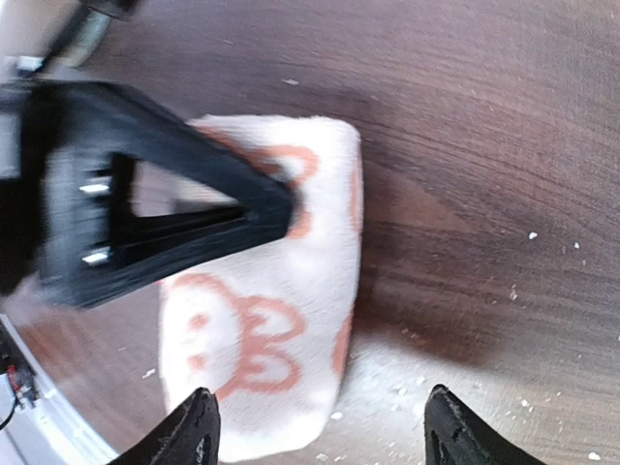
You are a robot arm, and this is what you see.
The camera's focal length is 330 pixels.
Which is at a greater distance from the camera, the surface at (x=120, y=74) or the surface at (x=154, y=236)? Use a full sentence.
Seen from the camera, of the surface at (x=120, y=74) and the surface at (x=154, y=236) the further one is the surface at (x=120, y=74).
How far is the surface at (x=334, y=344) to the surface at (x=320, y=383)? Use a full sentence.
Measured in 3D, the distance from the surface at (x=334, y=344) to the surface at (x=320, y=383) is 1.8 cm.
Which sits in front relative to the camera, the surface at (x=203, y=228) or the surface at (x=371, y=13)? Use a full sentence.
In the depth comparison of the surface at (x=203, y=228) and the surface at (x=371, y=13), the closer one is the surface at (x=203, y=228).
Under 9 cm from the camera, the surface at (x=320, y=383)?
No
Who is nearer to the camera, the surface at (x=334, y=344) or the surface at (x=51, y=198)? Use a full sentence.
In this photo, of the surface at (x=334, y=344) and the surface at (x=51, y=198), the one closer to the camera is the surface at (x=51, y=198).
